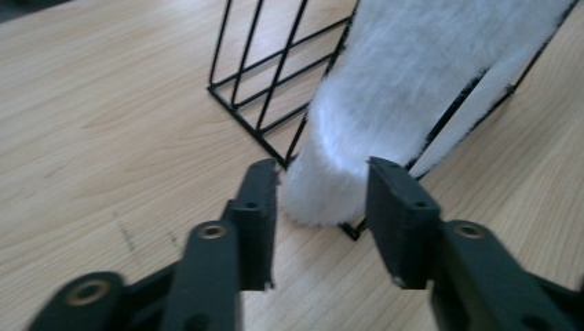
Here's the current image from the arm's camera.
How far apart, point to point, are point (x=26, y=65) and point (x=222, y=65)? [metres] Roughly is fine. Estimated: 0.17 metres.
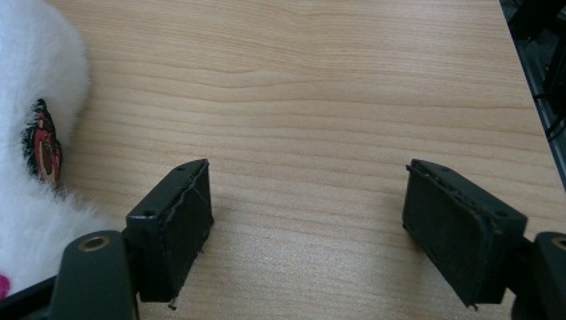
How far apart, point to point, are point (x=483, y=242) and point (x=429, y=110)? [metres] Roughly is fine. Estimated: 0.08 metres.
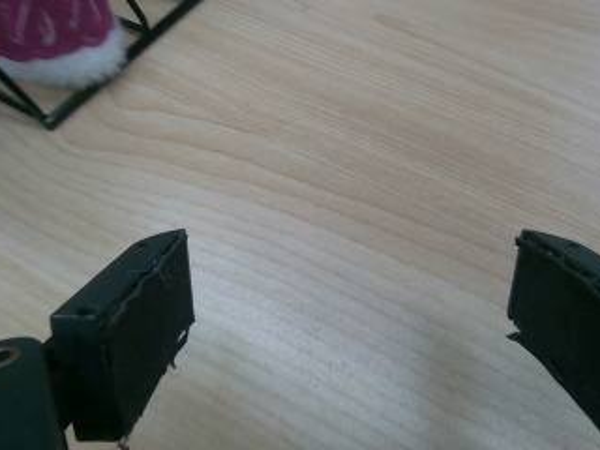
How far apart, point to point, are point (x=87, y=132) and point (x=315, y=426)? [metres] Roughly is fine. Estimated: 0.14 metres.
